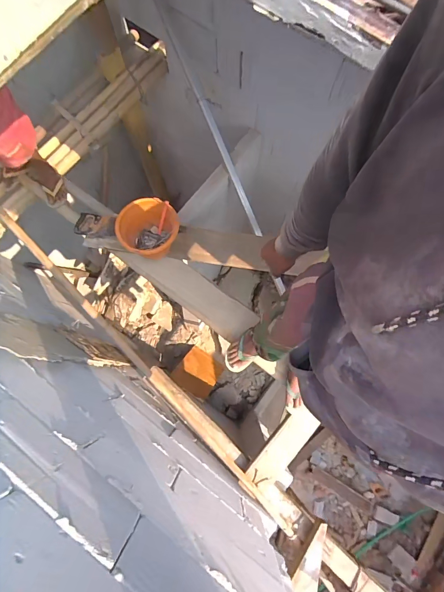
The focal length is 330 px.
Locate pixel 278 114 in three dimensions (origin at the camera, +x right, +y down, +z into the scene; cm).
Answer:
(30.7, -98.7, 178.3)

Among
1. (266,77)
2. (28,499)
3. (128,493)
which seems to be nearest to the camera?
(28,499)

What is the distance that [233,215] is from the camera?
1.879 meters

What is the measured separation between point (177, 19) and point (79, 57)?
620mm

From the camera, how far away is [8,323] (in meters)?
1.133

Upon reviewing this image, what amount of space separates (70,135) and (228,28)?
967mm

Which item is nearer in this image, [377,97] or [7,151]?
[377,97]

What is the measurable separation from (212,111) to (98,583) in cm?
176.8

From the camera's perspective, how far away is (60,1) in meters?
0.483

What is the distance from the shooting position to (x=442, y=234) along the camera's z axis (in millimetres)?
176

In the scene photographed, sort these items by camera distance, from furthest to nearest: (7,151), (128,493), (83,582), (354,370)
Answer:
(7,151)
(128,493)
(83,582)
(354,370)

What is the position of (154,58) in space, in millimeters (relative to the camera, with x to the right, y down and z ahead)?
(-388, -1356, 1869)

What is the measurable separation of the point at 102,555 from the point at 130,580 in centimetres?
5.6

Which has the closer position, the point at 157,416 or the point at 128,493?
the point at 128,493

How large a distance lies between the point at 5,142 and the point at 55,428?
1113mm

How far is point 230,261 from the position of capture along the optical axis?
1.511m

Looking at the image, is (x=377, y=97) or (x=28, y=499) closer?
(x=377, y=97)

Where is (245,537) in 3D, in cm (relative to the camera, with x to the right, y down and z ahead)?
(6.9, 70.2, 95.1)

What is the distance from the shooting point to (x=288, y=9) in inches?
20.28

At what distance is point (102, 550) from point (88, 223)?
1.327 m

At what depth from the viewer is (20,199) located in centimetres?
171.9

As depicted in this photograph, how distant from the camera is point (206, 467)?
4.092ft

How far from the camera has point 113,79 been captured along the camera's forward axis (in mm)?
1829
